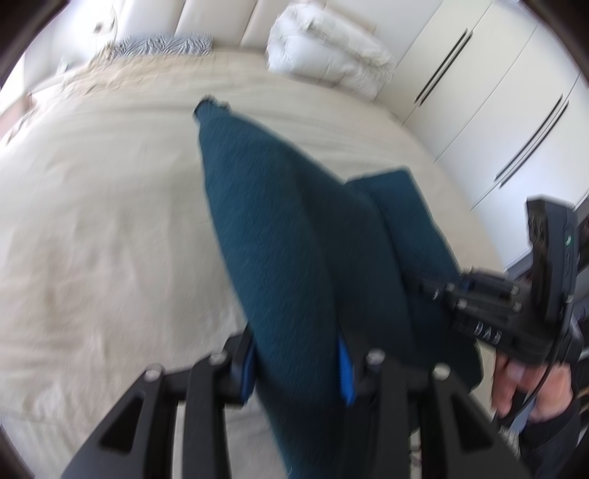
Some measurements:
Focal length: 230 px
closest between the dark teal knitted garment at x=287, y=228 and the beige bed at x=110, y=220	dark teal knitted garment
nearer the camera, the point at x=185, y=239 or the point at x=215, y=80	point at x=185, y=239
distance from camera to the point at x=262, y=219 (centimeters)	9
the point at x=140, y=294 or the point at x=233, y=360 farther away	point at x=140, y=294
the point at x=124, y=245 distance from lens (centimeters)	20
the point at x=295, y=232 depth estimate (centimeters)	10
